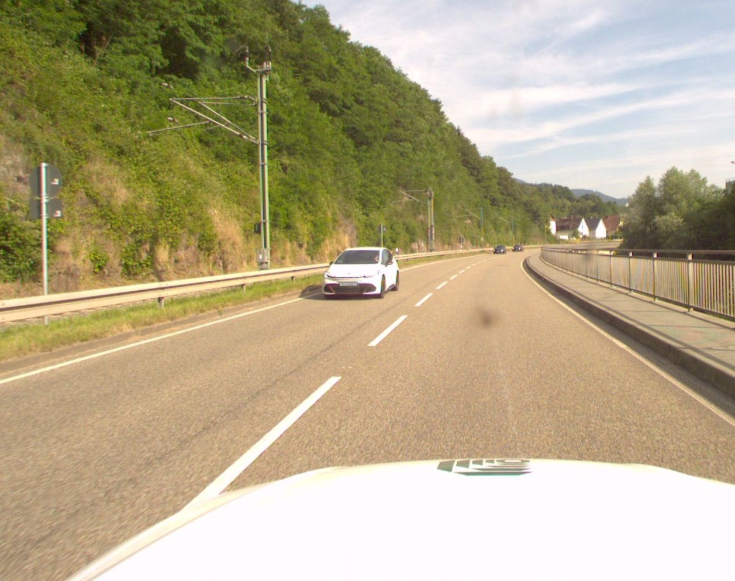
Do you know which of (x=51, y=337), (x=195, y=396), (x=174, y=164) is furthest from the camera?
(x=174, y=164)

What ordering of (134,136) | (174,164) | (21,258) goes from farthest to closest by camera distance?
(174,164) → (134,136) → (21,258)

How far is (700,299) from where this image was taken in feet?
31.5

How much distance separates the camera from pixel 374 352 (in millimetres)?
8432

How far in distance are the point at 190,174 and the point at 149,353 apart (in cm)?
2854

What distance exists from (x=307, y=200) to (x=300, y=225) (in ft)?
8.73

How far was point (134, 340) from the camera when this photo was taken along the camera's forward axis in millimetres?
10560

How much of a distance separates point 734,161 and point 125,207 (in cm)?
5959

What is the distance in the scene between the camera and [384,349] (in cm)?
868

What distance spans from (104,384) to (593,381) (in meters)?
5.55

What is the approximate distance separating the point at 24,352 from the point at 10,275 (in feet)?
46.9

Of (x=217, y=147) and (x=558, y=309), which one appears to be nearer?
(x=558, y=309)

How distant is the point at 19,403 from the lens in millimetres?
6643

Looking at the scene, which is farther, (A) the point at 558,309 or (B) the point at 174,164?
(B) the point at 174,164

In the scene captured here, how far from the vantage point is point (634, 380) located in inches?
238

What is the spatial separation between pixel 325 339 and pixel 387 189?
6402cm

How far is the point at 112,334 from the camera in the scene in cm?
1037

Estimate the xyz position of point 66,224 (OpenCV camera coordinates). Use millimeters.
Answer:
(-10847, -2530, 23572)

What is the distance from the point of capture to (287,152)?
52.2m

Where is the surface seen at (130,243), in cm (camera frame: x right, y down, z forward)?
(-1015, -217, 2759)

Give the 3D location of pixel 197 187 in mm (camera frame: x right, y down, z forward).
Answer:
(-9307, -5880, 34391)

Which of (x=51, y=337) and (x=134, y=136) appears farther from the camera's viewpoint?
(x=134, y=136)

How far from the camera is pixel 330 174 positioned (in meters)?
54.5
